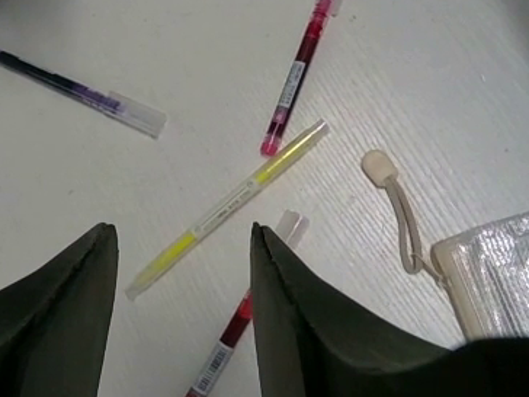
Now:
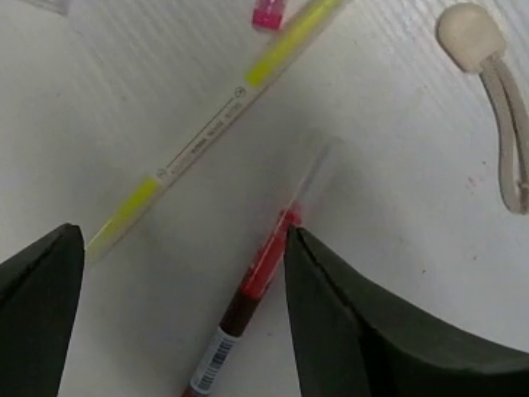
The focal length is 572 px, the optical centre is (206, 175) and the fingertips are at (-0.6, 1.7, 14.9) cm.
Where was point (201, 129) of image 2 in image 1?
[225, 203]
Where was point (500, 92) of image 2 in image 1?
[397, 199]
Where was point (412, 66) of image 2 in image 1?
[348, 182]
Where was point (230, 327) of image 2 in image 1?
[227, 339]
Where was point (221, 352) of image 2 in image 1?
[218, 358]
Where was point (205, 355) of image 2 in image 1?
[207, 361]
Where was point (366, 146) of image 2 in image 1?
[322, 226]
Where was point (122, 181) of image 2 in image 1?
[171, 235]
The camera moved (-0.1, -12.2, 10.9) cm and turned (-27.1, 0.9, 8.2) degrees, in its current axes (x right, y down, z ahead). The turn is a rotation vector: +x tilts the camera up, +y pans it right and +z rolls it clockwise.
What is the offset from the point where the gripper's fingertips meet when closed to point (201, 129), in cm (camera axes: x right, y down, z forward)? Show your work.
Same point in image 1: (225, 203)
Lens distortion: small
Without the rotation = (225, 203) rotated by (27.1, -0.9, -8.2) degrees = (200, -85)
Parallax in y = -85 - 129 = -214 px
Pixels from centre = -85 - 175 = -260 px
Depth = (focal length * move down - pixels from centre * move ahead) / parallax = (572 * (-12.2) - (-260) * 10.9) / (-214) = (-6978.4 - (-2834)) / (-214) = -4144.4 / (-214) = 19.4 cm
Right of the camera = (x - centre x) * depth / focal length = (201 - 206) * 19.4 / 572 = -0.2 cm
Down from the camera = (y - centre y) * depth / focal length = (129 - 175) * 19.4 / 572 = -1.6 cm
Offset = (right, down, depth) - fingertips = (-0.2, -1.6, 19.4) - (-0.6, 1.7, 14.9) = (0.4, -3.3, 4.5) cm
Between the fingers? no
